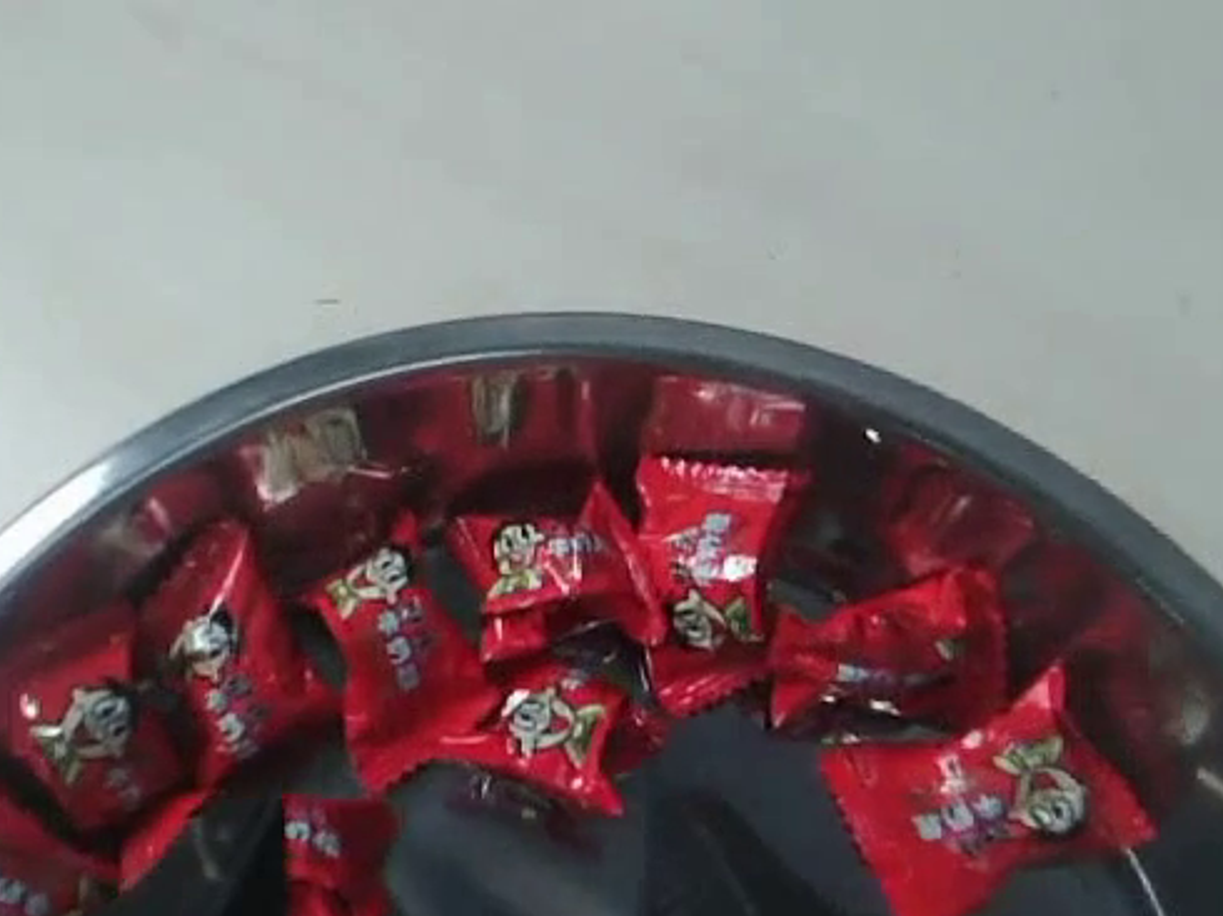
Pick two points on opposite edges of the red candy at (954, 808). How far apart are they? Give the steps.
Actual span ≈ 3.8 cm
Opposite edges: (861, 849), (1093, 749)
Span in the image = √((1093 - 861)² + (849 - 749)²) = 253 px
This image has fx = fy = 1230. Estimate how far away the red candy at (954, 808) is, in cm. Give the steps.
Depth = focal length · actual span / span in the image = 1230 · 3.8 / 253 = 18.5 cm
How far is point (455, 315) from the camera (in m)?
0.239
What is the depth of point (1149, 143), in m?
0.250
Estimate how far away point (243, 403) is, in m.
0.191
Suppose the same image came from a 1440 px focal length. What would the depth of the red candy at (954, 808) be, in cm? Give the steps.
Depth = focal length · actual span / span in the image = 1440 · 3.8 / 253 = 21.6 cm
